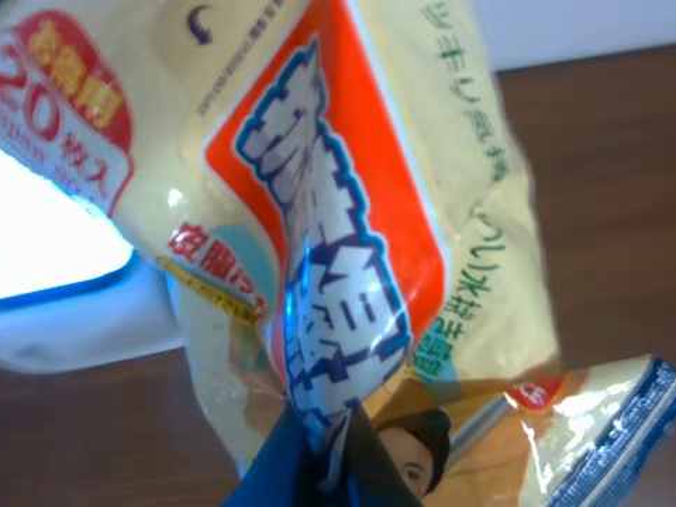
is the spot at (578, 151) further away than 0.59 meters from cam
no
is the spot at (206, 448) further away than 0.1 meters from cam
yes
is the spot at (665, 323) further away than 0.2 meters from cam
yes
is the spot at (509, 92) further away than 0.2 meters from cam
yes
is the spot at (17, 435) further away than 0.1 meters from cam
yes
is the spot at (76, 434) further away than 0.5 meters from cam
no
